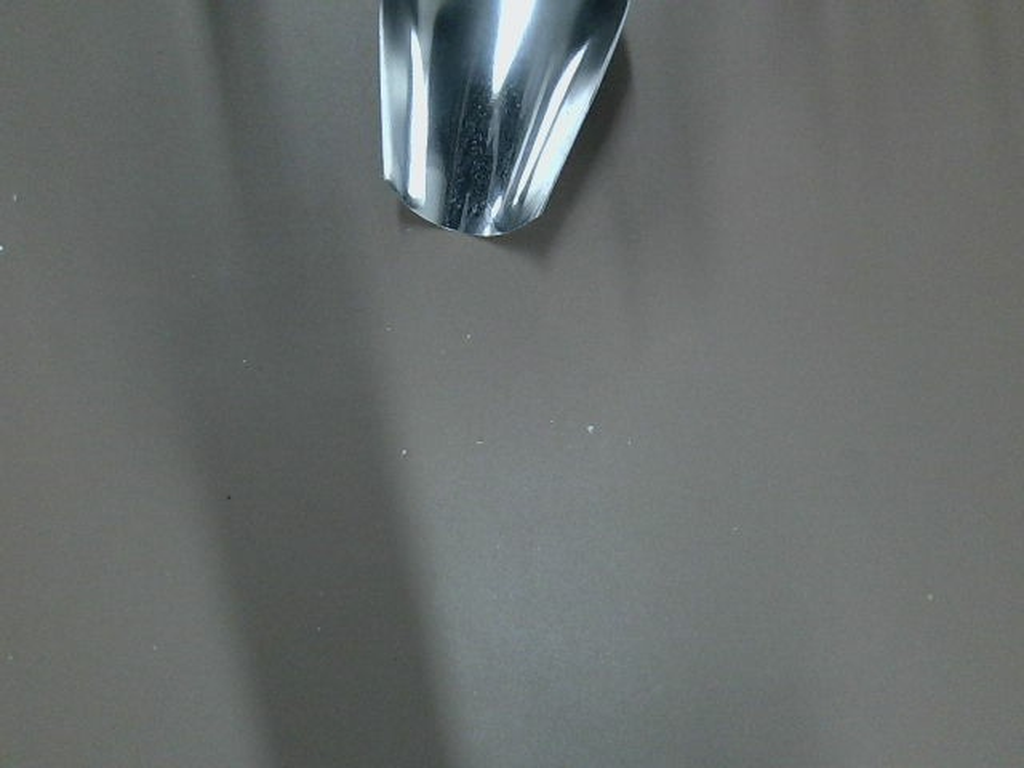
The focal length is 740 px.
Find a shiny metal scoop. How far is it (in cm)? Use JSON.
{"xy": [498, 111], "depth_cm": 29.9}
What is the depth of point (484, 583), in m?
0.341
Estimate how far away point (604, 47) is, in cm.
29.4
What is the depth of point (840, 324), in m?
0.329
